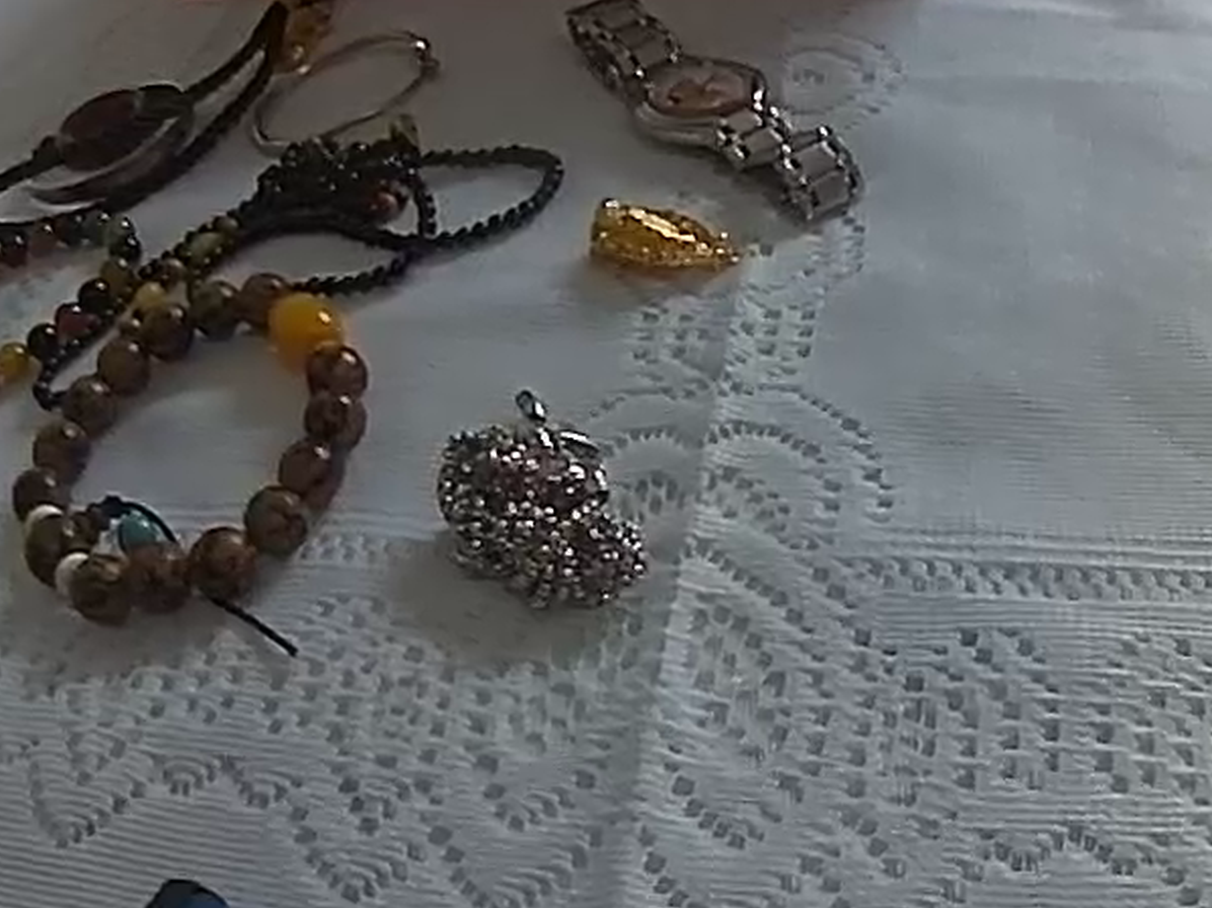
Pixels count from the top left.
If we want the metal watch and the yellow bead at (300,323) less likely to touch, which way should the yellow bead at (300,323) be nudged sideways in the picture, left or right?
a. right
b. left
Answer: b.
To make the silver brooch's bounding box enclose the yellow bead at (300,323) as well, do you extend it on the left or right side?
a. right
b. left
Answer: b.
